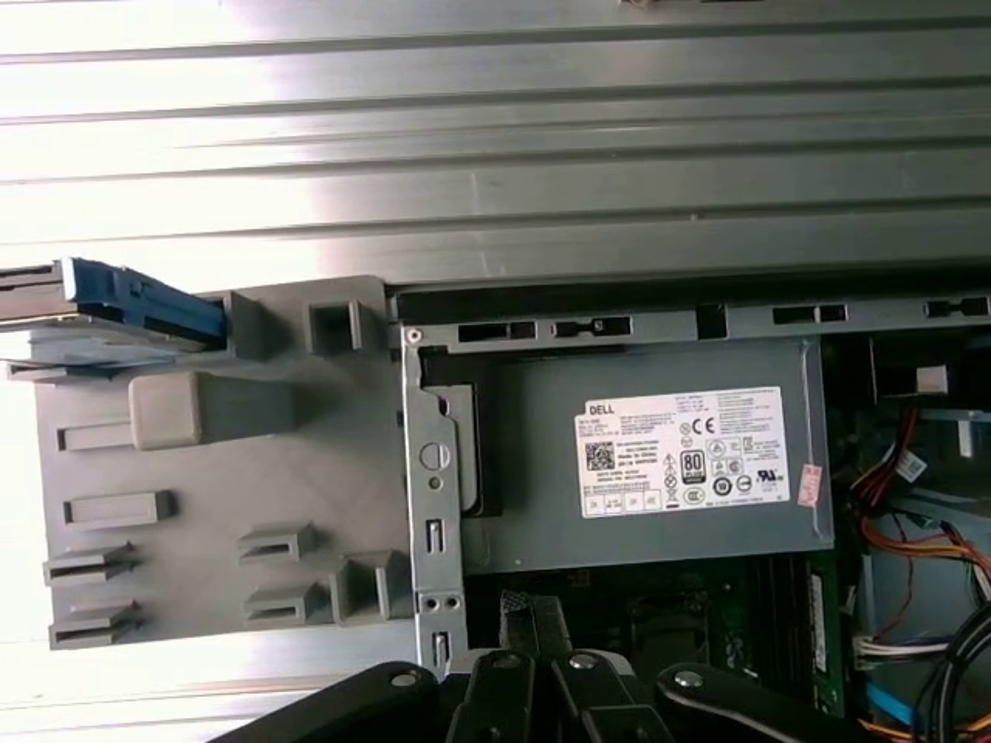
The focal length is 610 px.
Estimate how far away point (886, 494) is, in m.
0.33
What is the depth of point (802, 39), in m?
0.39
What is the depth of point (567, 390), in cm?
22.3
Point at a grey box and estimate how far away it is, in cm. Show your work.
Pixel: (542, 533)
Edges: (482, 466), (825, 441)
Apparent size = sqrt((825 - 482)**2 + (466 - 441)**2) = 344 px
Real size ~ 12.7 cm
Depth = focal length * real size / apparent size = 610 * 12.7 / 344 = 22.5 cm
